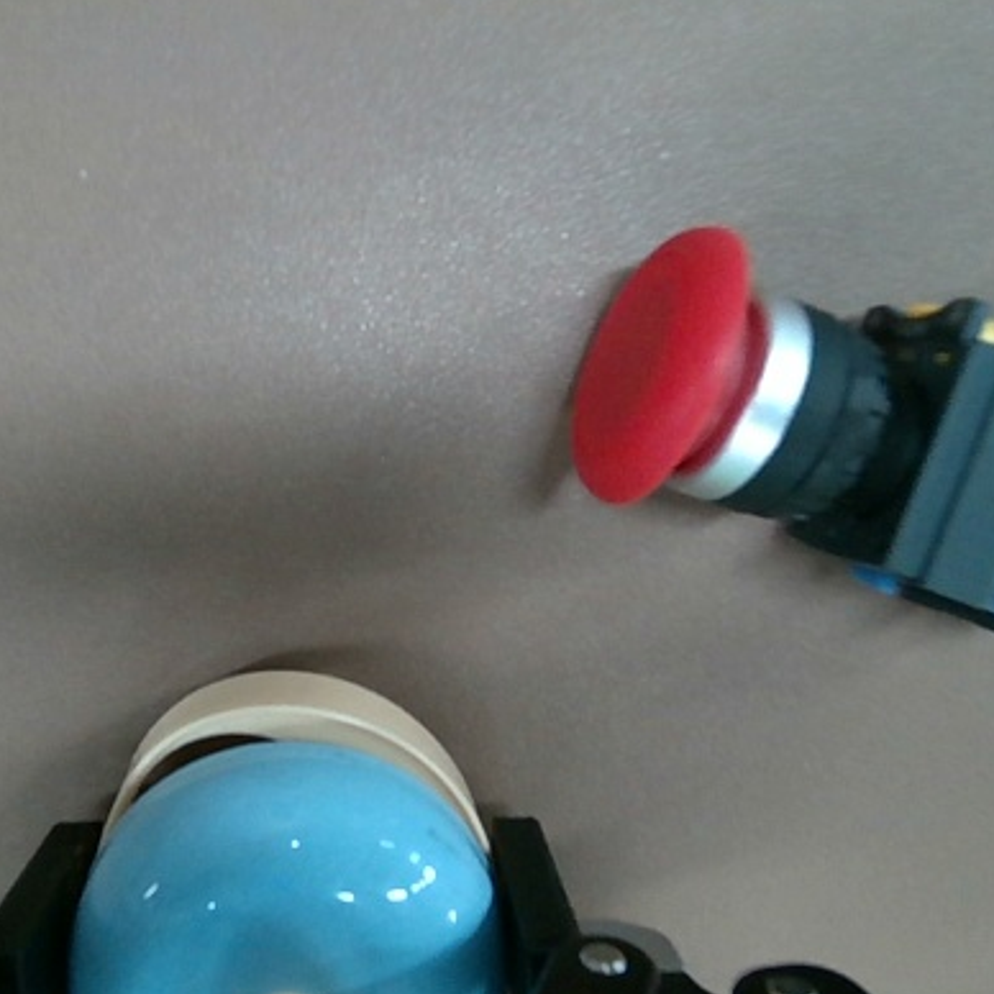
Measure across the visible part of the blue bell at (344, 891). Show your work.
Physical span ≈ 5.3 cm
Edge pixels: (83, 891), (495, 891)
Span in the image = 495 − 83 = 412 px
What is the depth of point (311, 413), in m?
0.149
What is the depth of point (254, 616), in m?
0.153
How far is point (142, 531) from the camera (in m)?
0.150
